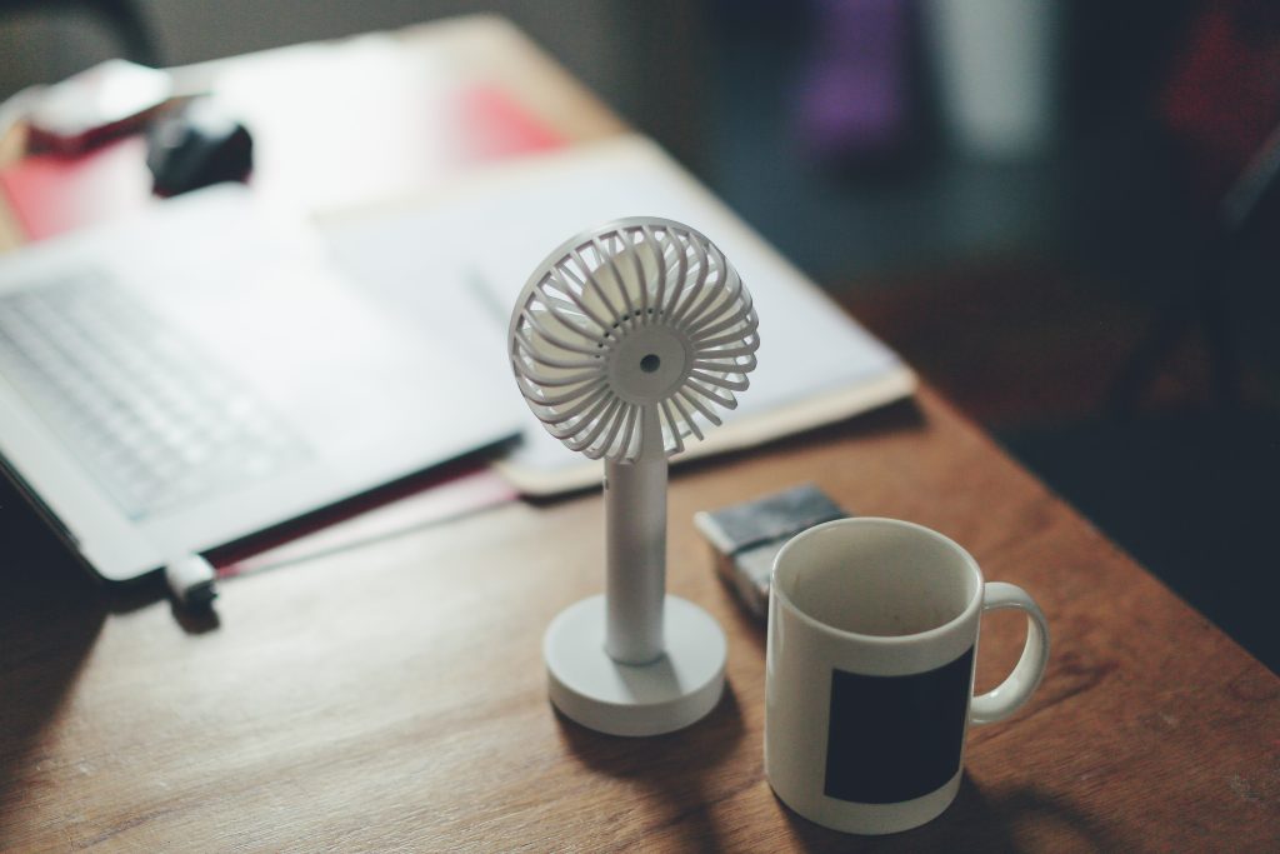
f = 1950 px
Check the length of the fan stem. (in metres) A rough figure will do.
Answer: around 0.11 m
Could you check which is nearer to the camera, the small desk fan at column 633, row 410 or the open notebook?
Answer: the small desk fan
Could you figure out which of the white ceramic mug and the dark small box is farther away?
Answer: the dark small box
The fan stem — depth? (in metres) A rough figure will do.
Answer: around 0.80 m
